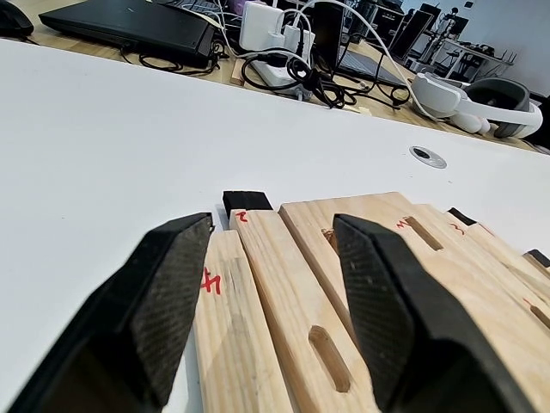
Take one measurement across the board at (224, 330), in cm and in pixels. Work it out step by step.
True span ≈ 3.4 cm
Endpoints: (196, 338), (265, 319)
Span in the image = √((265 − 196)² + (338 − 319)²) = 72 px
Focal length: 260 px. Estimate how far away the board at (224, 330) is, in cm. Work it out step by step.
Depth = focal length × true span ÷ span in the image = 260 × 3.4 ÷ 72 = 12.3 cm
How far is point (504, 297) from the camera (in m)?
0.189
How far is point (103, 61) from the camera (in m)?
0.352
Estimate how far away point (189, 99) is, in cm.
34.1
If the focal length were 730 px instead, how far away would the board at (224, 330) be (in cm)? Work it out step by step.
Depth = focal length × true span ÷ span in the image = 730 × 3.4 ÷ 72 = 34.5 cm
